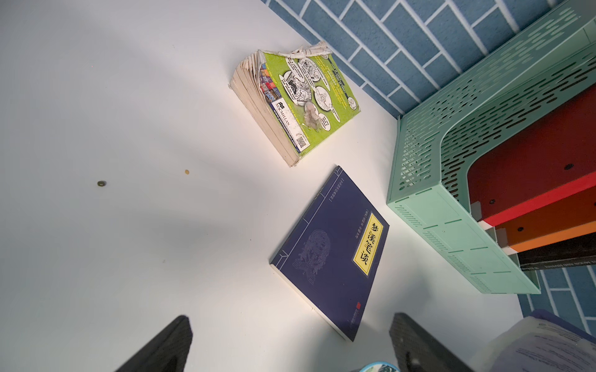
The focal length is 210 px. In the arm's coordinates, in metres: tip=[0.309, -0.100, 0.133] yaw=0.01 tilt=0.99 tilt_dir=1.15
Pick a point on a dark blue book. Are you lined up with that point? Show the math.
Dark blue book: pixel (327, 257)
Spot straight below the gripper: (220, 305)
Offset right in the picture ≈ 0.124 m
Offset up in the picture ≈ 0.047 m
Picture right, in the arm's axes = (cos(yaw), sin(yaw)) = (cos(0.01), sin(0.01)) = (1.000, 0.010)
Picture up, in the arm's axes = (-sin(yaw), cos(yaw)) = (-0.010, 1.000)
Move = offset right * picture right + offset up * picture up = 0.124 * (1.000, 0.010) + 0.047 * (-0.010, 1.000) = (0.124, 0.048) m
Target = tip + move = (0.309, -0.100) + (0.124, 0.048) = (0.433, -0.052) m
Distance to move = sqrt(0.124^2 + 0.048^2) = 0.133 m
Lined up (within 0.02 m)? 0.133 >= 0.02, so no
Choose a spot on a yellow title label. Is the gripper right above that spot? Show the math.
Yellow title label: pixel (363, 260)
Spot straight below the gripper: (220, 305)
Offset right in the picture ≈ 0.187 m
Offset up in the picture ≈ 0.047 m
Picture right, in the arm's axes = (cos(yaw), sin(yaw)) = (cos(0.01), sin(0.01)) = (1.000, 0.010)
Picture up, in the arm's axes = (-sin(yaw), cos(yaw)) = (-0.010, 1.000)
Move = offset right * picture right + offset up * picture up = 0.187 * (1.000, 0.010) + 0.047 * (-0.010, 1.000) = (0.187, 0.049) m
Target = tip + move = (0.309, -0.100) + (0.187, 0.049) = (0.496, -0.051) m
Distance to move = sqrt(0.187^2 + 0.049^2) = 0.193 m
Lined up (within 0.02 m)? 0.193 >= 0.02, so no
